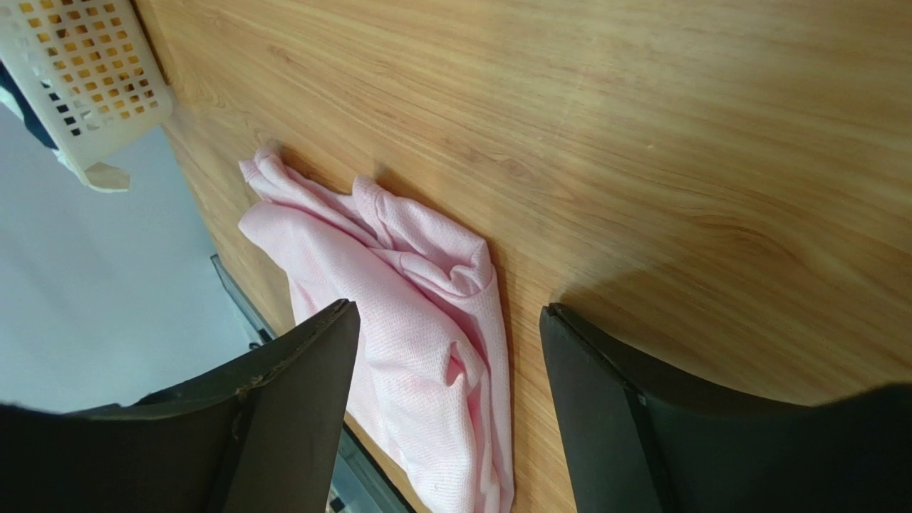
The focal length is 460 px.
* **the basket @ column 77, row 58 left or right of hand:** left
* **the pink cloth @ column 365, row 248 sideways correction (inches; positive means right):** -1.5
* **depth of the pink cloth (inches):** 8.3
